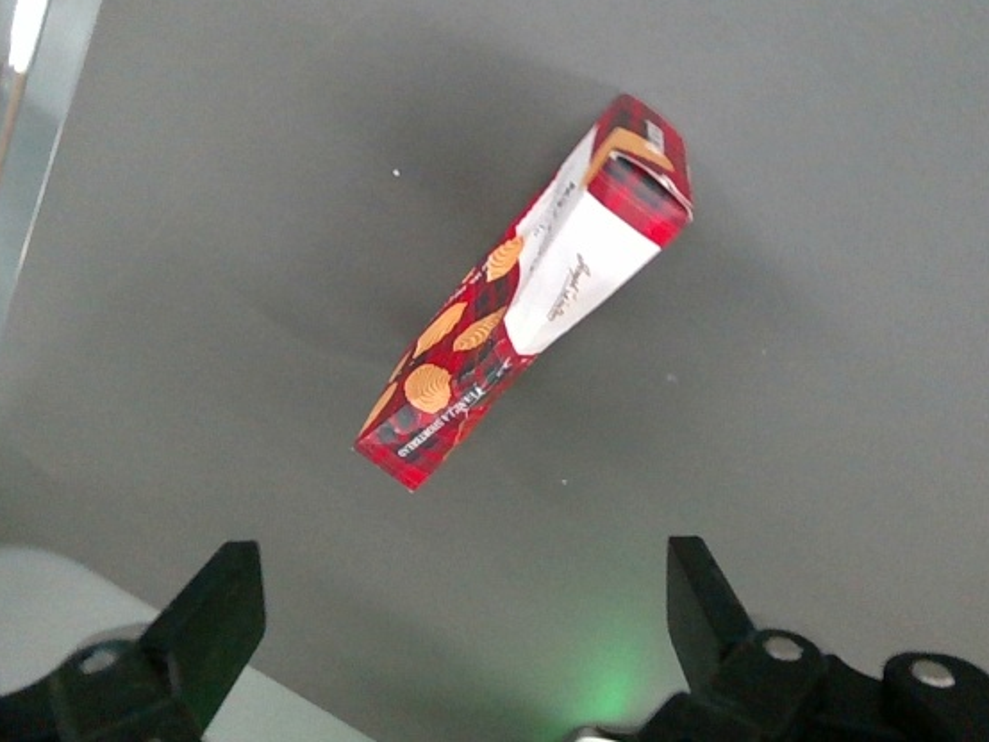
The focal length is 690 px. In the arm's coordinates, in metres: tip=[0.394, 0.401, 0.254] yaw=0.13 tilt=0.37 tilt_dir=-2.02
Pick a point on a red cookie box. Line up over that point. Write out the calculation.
Red cookie box: at (525, 298)
Where the gripper would land: (552, 290)
Error right in the image ≈ -0.012 m
Error up in the image ≈ -0.006 m
Image right, in the arm's axes = (cos(yaw), sin(yaw)) = (cos(0.13), sin(0.13)) = (0.992, 0.130)
Image up, in the arm's axes = (-sin(yaw), cos(yaw)) = (-0.130, 0.992)
Move = error right * image right + error up * image up = -0.012 * (0.992, 0.130) + (-0.006) * (-0.130, 0.992) = (-0.011, -0.008) m
Goal = tip + move = (0.394, 0.401) + (-0.011, -0.008) = (0.383, 0.393) m
Length of the move = sqrt((-0.011)^2 + (-0.008)^2) = 0.014 m
Lined up to begin with (within 0.02 m)? 0.014 < 0.02, so yes
